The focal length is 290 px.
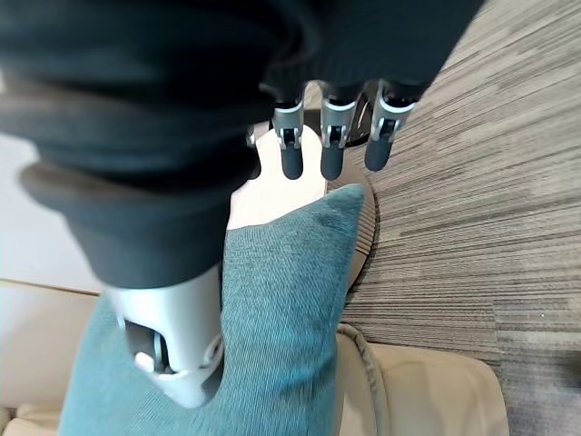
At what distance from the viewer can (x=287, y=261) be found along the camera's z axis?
192 mm

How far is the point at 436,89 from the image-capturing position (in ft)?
2.629

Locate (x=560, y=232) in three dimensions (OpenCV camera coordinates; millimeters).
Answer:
(514, 3, 517)

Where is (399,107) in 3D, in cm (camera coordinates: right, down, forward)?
(5.4, -5.4, 12.6)

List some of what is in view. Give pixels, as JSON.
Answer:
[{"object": "cushion", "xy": [273, 310]}]

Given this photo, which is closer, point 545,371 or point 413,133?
point 545,371

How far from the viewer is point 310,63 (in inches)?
2.63

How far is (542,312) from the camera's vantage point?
1.647 feet

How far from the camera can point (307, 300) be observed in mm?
185

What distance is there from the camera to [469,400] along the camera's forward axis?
386 millimetres

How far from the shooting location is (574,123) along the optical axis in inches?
21.63

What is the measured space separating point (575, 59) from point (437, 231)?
1.456 feet

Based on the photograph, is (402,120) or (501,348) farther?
(501,348)

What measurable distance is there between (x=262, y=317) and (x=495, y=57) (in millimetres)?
903

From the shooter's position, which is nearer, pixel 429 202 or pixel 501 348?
pixel 501 348

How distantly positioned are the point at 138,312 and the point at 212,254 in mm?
20

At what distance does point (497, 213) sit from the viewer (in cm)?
60.0

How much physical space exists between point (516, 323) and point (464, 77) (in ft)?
2.025
